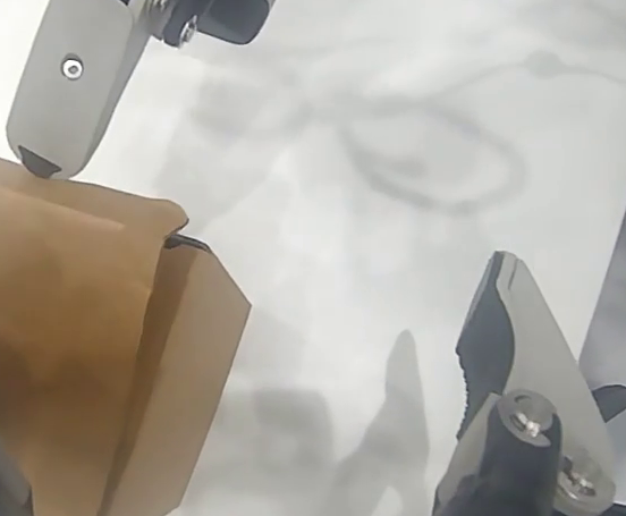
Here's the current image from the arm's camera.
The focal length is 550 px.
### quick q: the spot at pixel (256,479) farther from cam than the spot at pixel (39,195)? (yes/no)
yes

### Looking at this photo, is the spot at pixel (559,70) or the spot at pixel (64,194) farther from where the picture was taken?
the spot at pixel (559,70)

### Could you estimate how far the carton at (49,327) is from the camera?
11 centimetres

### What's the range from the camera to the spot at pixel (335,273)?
22 centimetres

